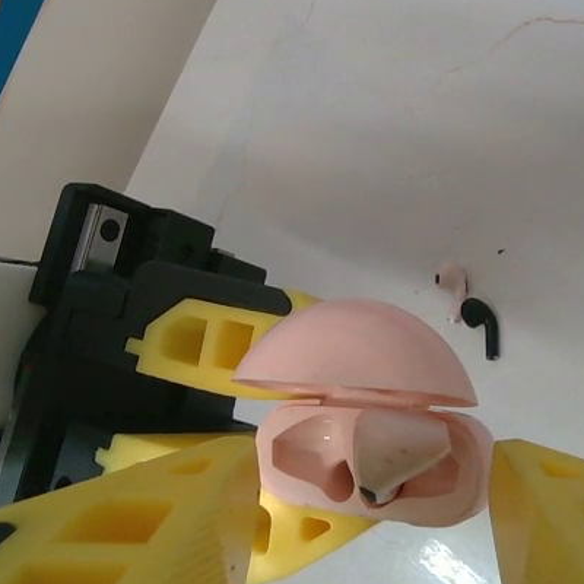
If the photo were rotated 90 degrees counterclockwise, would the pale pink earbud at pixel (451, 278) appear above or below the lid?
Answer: above
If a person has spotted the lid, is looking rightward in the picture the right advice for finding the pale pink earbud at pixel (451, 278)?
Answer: yes
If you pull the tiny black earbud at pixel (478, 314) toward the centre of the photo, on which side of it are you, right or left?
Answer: left
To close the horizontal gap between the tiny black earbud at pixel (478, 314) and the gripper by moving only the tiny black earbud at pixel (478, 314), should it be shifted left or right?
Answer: left
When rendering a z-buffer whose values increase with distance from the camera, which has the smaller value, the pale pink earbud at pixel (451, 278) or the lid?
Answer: the lid
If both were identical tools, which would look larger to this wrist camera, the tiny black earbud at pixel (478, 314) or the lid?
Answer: the lid
